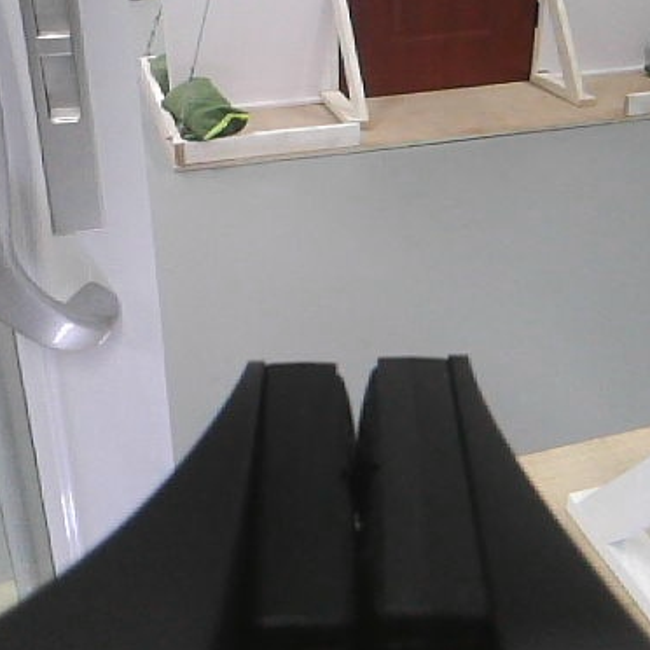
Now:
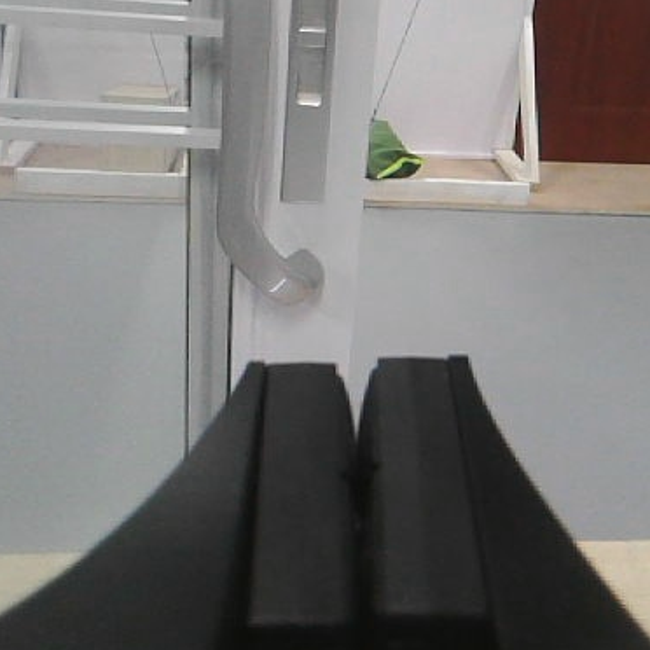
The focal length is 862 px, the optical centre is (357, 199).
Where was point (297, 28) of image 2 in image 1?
[34, 36]
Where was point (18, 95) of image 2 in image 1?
out of view
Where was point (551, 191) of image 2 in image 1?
[381, 127]
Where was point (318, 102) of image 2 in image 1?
[77, 116]
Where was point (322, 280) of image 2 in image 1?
[119, 312]
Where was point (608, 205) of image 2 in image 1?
[436, 133]
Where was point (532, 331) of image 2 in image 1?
[378, 271]
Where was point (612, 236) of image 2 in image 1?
[443, 164]
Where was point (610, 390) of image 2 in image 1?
[459, 317]
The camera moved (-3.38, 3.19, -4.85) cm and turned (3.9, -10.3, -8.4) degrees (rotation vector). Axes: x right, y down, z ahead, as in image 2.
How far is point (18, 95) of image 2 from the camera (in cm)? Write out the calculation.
Match in image 1: out of view, so can't triangulate
Estimated depth ~ 50.8 cm
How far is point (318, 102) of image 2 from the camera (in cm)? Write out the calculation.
Match in image 1: (77, 116)
Lens distortion: small
Corrected for the turn = (77, 116) rotated by (-3.9, 10.3, 8.4) degrees = (251, 150)
Disparity in x = 251 - 318 = -67 px
Pixels from centre = 251 - 357 = -106 px
Depth = (focal length * move right - pixels from centre * move ahead) / disparity = (862 * (-3.38) - (-106) * (-4.85)) / (-67) = (-2913.56 - 514.1) / (-67) = -3427.66 / (-67) = 51.2 cm
